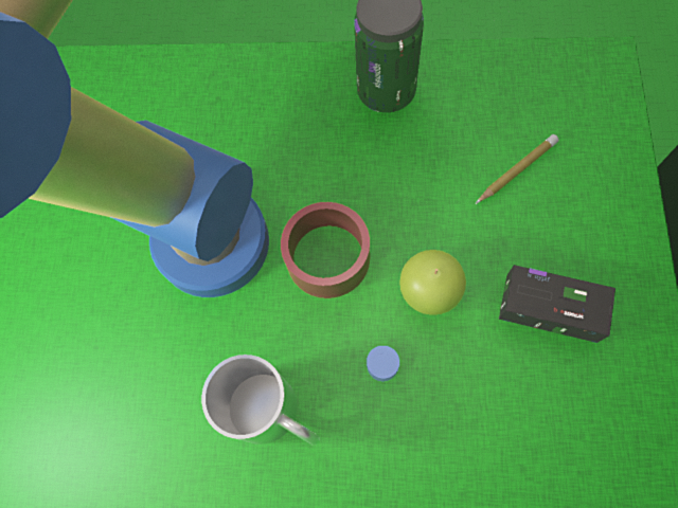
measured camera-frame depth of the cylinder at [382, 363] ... 24.1 in.
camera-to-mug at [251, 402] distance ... 24.5 in.
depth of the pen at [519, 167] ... 27.1 in.
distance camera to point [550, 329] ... 24.7 in.
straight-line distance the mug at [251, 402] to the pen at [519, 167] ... 15.2 in.
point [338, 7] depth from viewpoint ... 76.4 in.
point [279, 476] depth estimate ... 23.7 in.
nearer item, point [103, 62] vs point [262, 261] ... Point [262, 261].
